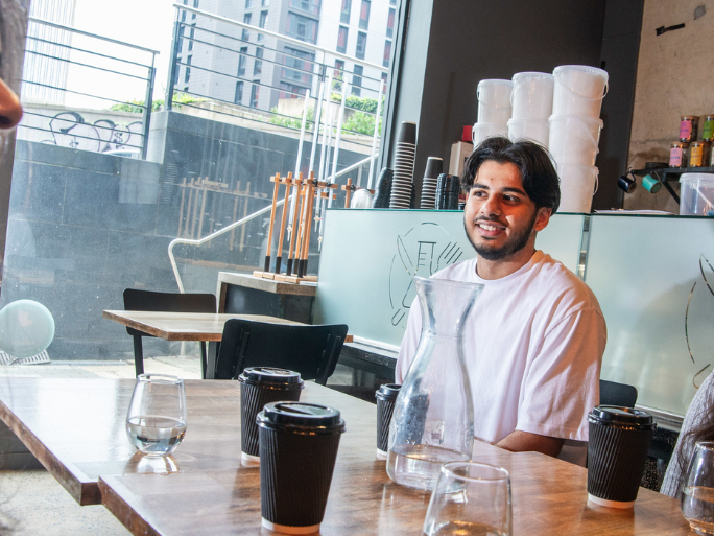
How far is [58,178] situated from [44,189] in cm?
8

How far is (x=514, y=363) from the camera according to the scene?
1.78 meters

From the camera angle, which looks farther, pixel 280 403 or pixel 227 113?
pixel 227 113

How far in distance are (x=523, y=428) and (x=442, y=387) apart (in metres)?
0.81

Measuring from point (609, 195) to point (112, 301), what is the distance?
10.1 ft

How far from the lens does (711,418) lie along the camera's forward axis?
4.49ft

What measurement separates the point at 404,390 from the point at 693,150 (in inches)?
157

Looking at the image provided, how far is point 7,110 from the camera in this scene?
24cm

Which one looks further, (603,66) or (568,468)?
(603,66)

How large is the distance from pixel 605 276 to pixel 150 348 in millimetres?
2173

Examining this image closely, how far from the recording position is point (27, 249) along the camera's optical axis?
10.2ft

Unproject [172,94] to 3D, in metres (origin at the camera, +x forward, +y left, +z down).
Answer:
(3.37, 0.83, -0.78)

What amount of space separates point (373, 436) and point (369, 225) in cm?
215

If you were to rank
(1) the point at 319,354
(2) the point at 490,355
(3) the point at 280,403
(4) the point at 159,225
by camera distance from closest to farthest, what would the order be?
(3) the point at 280,403 → (2) the point at 490,355 → (1) the point at 319,354 → (4) the point at 159,225

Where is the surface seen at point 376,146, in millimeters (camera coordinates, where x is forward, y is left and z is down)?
(4107, -111, -680)

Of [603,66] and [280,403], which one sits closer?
[280,403]

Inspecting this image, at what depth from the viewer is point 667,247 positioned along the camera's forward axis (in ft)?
6.61

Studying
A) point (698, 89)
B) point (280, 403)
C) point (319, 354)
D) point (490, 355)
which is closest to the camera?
point (280, 403)

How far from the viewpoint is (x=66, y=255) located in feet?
10.6

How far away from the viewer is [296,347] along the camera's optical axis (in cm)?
232

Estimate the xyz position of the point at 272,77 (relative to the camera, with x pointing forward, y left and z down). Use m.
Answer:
(3.75, 0.42, -0.96)

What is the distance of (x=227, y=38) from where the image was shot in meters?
3.58

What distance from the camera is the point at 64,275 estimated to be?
3.23 metres
